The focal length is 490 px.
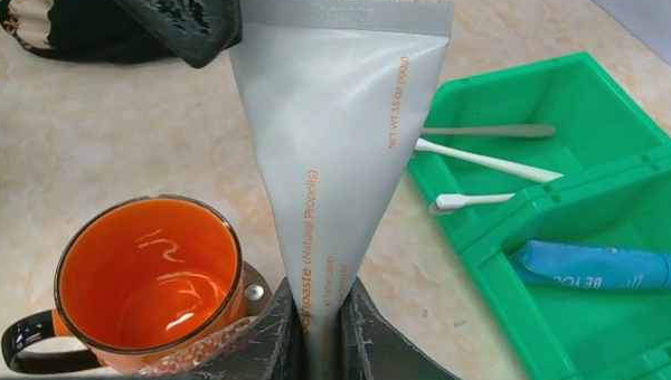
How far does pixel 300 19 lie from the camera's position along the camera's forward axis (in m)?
0.10

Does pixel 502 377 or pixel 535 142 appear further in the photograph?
pixel 535 142

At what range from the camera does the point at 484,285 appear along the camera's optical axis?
331 millimetres

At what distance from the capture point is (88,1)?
1.500ft

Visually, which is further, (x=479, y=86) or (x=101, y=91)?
(x=101, y=91)

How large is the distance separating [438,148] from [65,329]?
280 mm

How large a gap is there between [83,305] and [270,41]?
199mm

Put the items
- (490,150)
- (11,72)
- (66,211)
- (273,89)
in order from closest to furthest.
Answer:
(273,89), (66,211), (490,150), (11,72)

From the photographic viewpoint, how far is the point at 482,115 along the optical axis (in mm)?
421

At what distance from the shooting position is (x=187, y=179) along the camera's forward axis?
40.9 cm

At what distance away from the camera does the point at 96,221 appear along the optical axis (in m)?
0.25

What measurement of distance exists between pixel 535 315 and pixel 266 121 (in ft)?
0.87

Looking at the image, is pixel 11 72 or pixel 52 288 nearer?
pixel 52 288

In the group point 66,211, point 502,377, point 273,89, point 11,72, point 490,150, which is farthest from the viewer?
point 11,72

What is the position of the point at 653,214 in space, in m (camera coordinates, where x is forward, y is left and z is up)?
(0.381, -0.254, -0.019)

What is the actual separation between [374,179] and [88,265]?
20.2 centimetres

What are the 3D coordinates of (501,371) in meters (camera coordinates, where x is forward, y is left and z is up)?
(0.329, -0.116, -0.127)

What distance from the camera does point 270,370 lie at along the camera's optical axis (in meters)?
0.08

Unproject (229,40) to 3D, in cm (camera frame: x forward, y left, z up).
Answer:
(9.1, 1.9, 2.7)

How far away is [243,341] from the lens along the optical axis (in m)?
0.09

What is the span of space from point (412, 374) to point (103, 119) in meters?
0.44

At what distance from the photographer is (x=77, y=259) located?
24.2 centimetres

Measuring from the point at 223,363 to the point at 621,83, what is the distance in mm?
571
